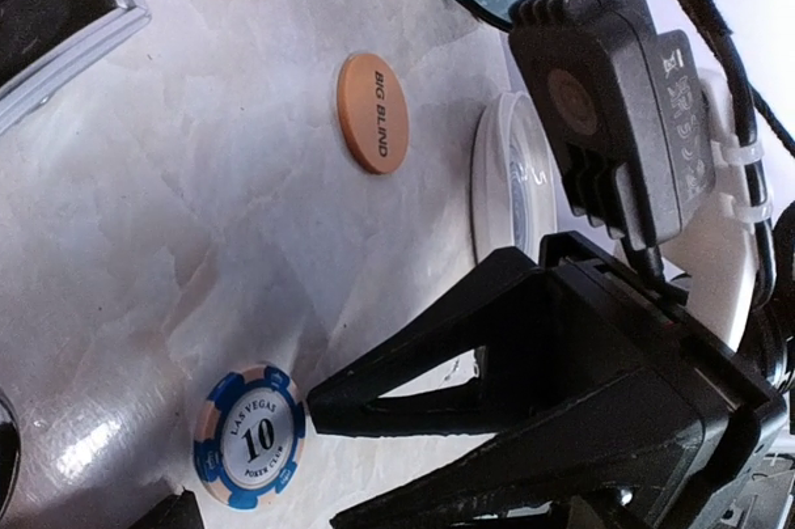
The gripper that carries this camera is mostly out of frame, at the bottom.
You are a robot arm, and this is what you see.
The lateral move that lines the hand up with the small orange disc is 0.3 cm left.
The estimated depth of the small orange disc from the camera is 16.3 cm.
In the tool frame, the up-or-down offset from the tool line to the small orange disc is 8.1 cm up.
